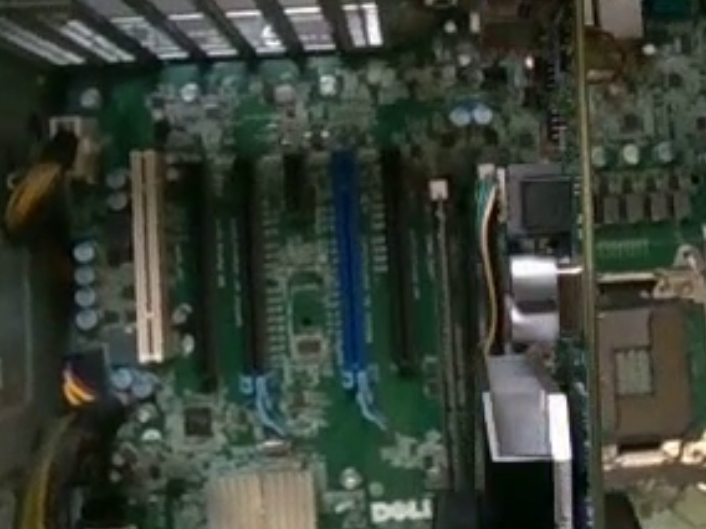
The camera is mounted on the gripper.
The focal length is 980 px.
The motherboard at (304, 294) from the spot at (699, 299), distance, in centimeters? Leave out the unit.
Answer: 16.7
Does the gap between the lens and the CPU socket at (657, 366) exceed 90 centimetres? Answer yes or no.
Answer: No
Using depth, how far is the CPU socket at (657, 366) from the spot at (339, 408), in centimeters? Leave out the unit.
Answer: 13.4
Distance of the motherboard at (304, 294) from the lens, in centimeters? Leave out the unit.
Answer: 41.8
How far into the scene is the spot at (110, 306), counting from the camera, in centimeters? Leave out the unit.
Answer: 42.1
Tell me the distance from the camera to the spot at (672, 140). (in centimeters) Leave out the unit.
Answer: 40.7
